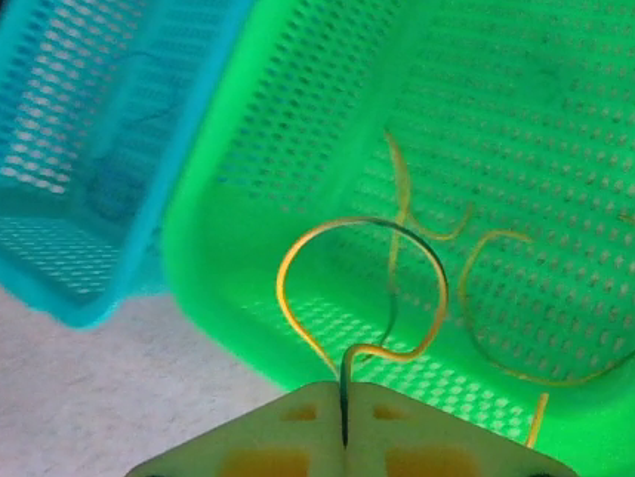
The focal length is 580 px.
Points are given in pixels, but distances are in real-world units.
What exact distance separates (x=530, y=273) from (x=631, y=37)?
0.135m

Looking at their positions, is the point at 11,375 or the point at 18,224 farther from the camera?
the point at 11,375

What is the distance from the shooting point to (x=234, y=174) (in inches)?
12.51

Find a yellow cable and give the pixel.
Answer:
(281, 283)

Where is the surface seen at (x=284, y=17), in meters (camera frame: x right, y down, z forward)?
(-0.018, -0.120, 0.308)

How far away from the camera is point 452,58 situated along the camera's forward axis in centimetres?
34.2

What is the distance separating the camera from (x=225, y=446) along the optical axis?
7.3 centimetres

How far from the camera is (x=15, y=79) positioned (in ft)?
1.516

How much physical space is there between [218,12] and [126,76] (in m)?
0.105

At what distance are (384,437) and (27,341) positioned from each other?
505 mm

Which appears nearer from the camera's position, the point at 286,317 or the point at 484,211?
the point at 286,317

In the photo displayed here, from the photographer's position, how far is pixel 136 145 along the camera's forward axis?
0.480 metres

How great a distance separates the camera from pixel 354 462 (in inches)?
2.70

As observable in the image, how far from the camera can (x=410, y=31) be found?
1.175 feet

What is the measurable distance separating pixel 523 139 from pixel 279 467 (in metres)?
0.274

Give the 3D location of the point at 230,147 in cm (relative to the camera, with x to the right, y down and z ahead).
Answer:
(-4.7, -4.9, 31.1)

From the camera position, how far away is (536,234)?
0.294 metres

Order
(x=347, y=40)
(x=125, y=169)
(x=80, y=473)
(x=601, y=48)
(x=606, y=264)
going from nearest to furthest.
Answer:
1. (x=606, y=264)
2. (x=601, y=48)
3. (x=347, y=40)
4. (x=80, y=473)
5. (x=125, y=169)
